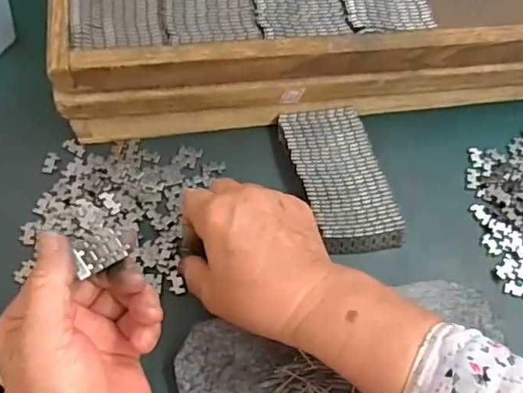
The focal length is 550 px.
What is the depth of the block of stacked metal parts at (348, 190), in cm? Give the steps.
Edge pixels: (314, 110), (372, 251)
Actual size ≈ 11.5 cm
Apparent size = sqrt((372 - 314)^2 + (251 - 110)^2) = 152 px
Depth = focal length * actual size / apparent size = 550 * 11.5 / 152 = 41.6 cm
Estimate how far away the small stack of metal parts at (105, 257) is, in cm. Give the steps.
Edge pixels: (73, 256), (135, 238)
Actual size ≈ 3.5 cm
Apparent size = sqrt((135 - 73)^2 + (256 - 238)^2) = 65 px
Depth = focal length * actual size / apparent size = 550 * 3.5 / 65 = 29.6 cm
